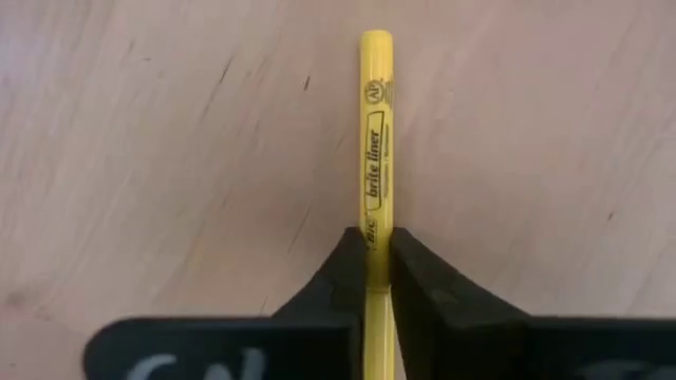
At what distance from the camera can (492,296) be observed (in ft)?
0.207

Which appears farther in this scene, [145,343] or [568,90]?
[568,90]

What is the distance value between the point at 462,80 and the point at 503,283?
0.061 metres

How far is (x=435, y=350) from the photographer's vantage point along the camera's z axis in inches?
2.38

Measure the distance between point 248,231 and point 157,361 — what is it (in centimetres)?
6.2

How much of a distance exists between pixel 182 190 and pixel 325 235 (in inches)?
1.63

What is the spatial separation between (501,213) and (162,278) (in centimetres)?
9.9

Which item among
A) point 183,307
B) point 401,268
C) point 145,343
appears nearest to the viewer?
point 145,343

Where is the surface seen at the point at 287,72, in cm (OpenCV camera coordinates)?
(-1.3, -3.1, 9.0)

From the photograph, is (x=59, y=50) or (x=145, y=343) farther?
(x=59, y=50)

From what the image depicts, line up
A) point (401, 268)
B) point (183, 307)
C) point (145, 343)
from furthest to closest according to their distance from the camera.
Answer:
point (183, 307), point (401, 268), point (145, 343)

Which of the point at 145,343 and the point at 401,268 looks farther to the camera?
the point at 401,268

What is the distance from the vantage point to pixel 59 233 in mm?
94

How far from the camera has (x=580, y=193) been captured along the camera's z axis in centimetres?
9.9

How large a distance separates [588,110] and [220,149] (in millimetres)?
103

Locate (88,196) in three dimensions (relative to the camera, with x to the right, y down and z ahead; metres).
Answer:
(-0.068, 0.002, 0.092)

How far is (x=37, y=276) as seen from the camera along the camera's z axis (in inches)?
3.76

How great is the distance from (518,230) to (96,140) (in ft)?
0.394

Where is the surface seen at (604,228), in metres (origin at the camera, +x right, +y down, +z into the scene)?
(0.080, 0.012, 0.101)

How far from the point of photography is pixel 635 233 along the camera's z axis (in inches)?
3.99

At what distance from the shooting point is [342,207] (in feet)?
0.315

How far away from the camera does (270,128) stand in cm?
9.2

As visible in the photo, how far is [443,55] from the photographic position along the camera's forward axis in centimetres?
9.1
